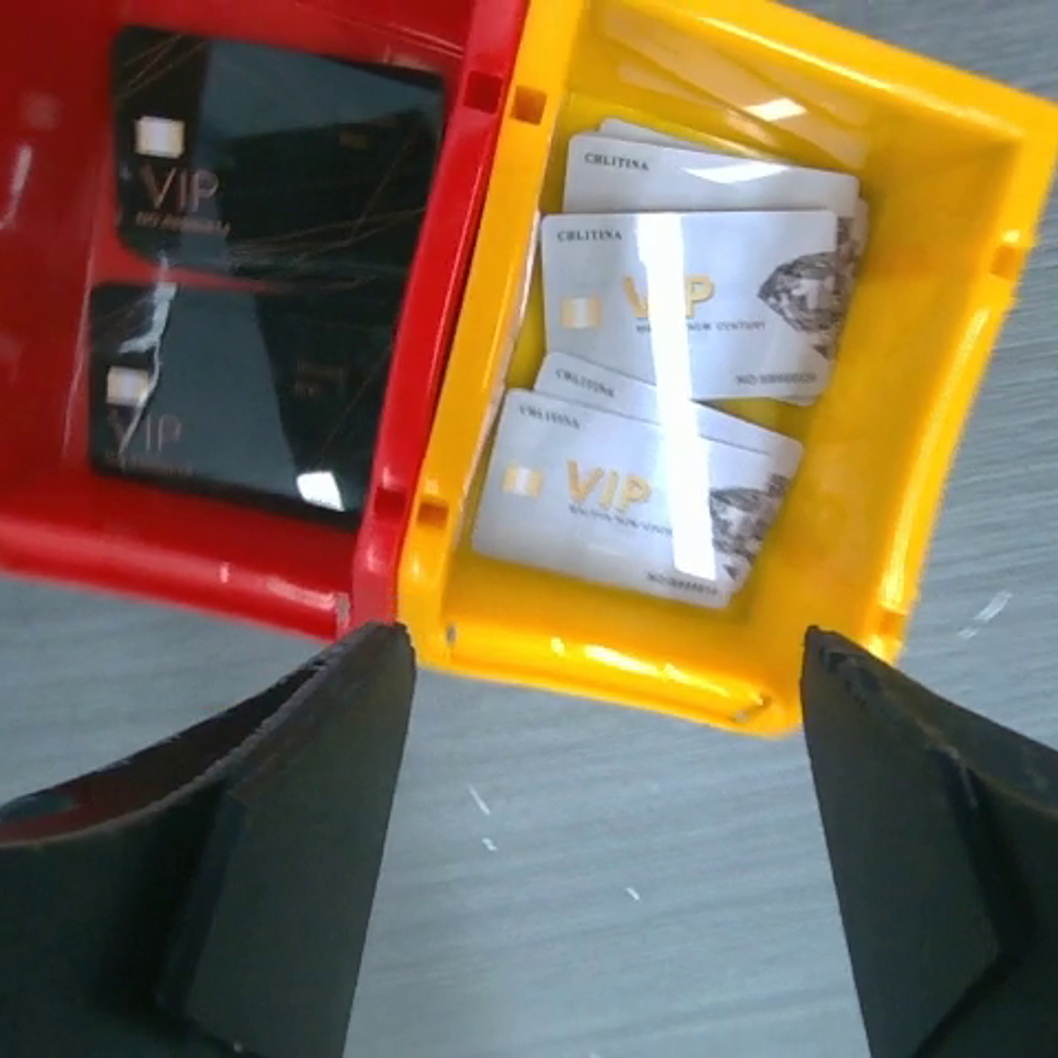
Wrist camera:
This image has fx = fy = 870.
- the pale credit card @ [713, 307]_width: 52 millimeters
